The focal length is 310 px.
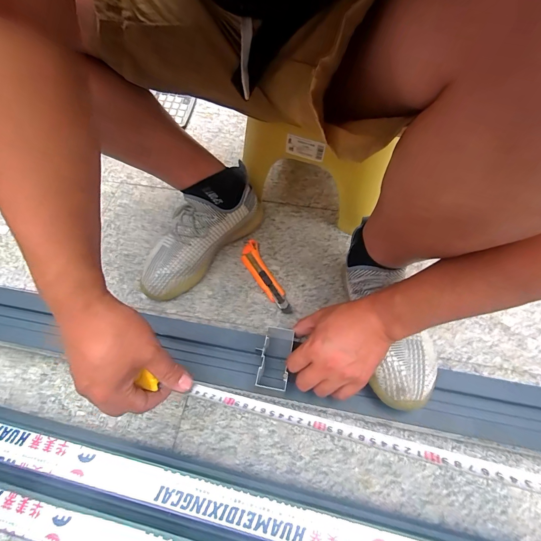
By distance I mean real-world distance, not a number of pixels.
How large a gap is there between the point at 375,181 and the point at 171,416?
1.638 feet

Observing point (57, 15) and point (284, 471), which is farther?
point (284, 471)

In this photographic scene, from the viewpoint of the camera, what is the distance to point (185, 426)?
0.48 metres

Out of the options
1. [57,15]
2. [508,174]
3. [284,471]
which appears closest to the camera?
[508,174]

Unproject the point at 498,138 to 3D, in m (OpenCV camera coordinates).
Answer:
(0.118, -0.068, 0.161)

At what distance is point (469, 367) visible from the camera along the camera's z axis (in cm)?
51.7

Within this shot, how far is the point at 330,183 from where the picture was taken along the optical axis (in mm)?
735

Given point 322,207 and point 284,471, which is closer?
point 284,471

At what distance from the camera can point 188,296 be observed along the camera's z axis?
585 millimetres

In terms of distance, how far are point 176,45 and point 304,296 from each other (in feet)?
1.38

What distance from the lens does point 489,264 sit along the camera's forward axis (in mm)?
289

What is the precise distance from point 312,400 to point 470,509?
25.6cm

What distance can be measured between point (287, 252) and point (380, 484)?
1.342 feet

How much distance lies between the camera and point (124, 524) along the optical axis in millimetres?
349

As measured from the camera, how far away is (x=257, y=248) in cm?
62.8

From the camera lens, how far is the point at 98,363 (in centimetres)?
29.6

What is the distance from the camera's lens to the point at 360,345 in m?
0.38

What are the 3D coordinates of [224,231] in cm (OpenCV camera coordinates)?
(-8.5, -7.2, 57.3)

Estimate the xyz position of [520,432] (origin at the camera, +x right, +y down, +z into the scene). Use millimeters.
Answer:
(374, 242, 465)

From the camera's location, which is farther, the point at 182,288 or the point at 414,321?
the point at 182,288

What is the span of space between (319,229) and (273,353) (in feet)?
0.99

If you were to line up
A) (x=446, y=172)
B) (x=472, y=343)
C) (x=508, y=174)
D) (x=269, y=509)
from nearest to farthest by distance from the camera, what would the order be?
(x=508, y=174) < (x=446, y=172) < (x=269, y=509) < (x=472, y=343)

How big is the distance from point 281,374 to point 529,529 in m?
0.38
